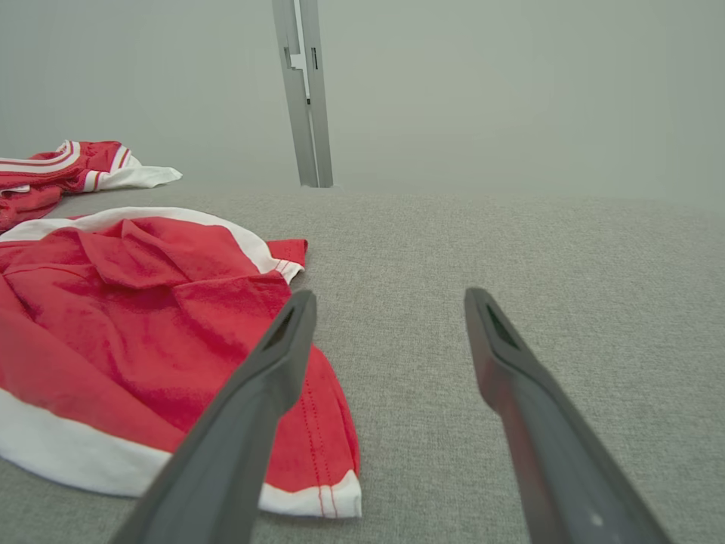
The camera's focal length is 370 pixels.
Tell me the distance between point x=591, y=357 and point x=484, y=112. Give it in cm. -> Approximately 60.1 centimetres.
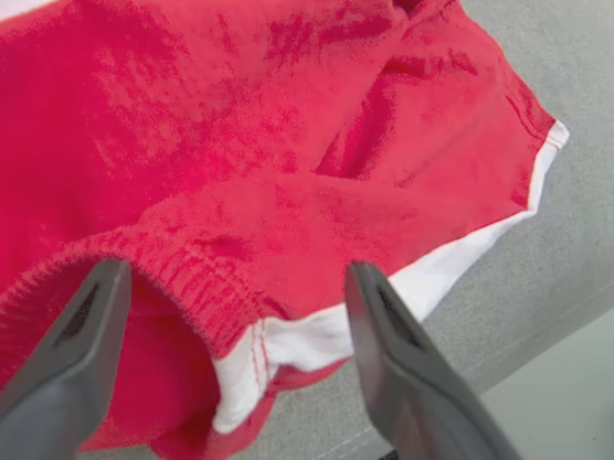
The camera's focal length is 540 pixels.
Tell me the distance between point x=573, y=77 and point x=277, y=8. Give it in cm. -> Approximately 32.8 centimetres.
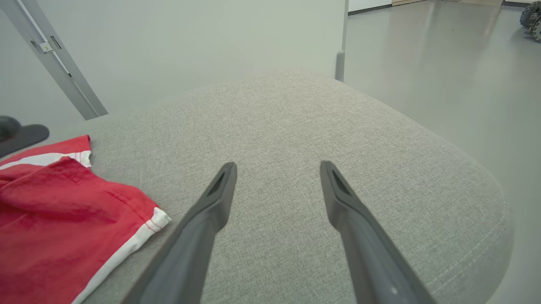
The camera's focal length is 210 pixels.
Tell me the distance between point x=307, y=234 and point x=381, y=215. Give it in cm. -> Approximately 7.0 centimetres.
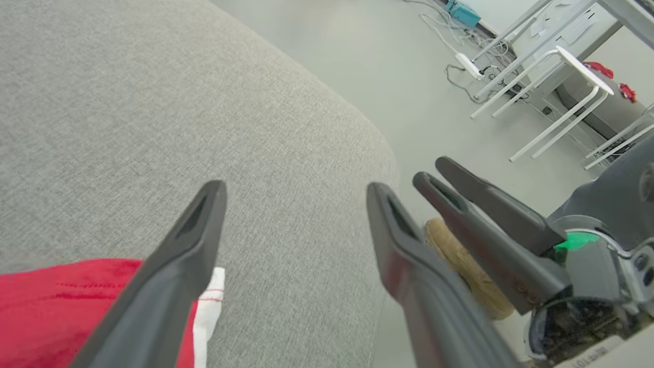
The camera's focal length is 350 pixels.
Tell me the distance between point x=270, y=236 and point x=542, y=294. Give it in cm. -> Approximately 15.1 centimetres.
